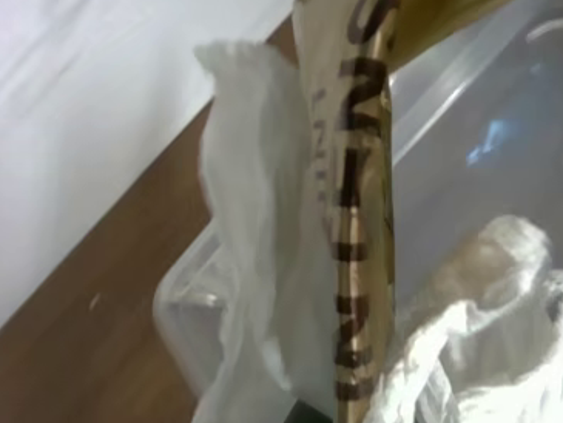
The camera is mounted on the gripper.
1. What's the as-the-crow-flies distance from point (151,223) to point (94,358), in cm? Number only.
11.4
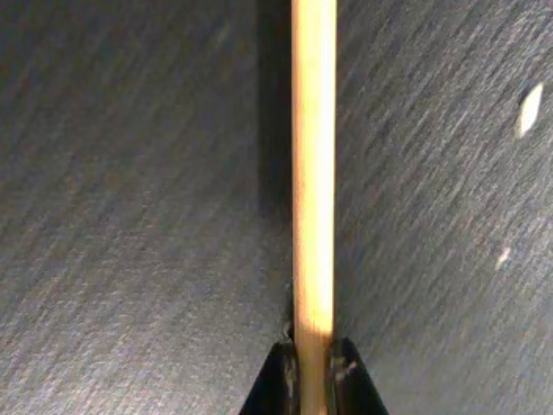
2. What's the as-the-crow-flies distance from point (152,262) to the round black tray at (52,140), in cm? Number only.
2.7
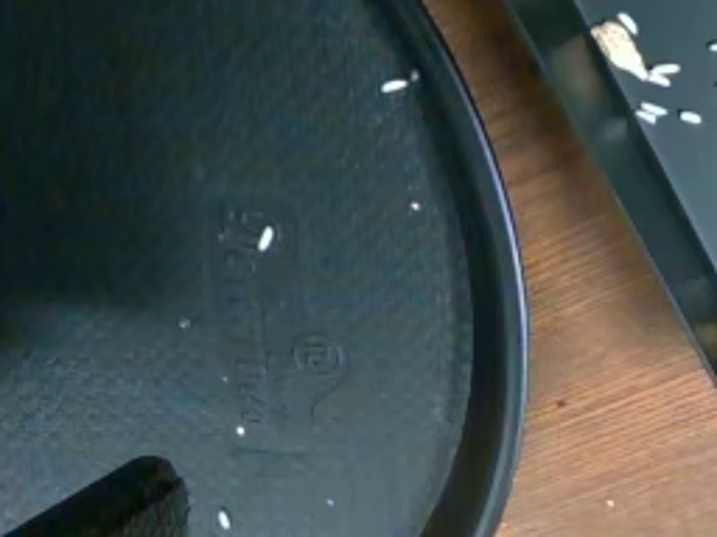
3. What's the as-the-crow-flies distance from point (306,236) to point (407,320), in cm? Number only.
3.6
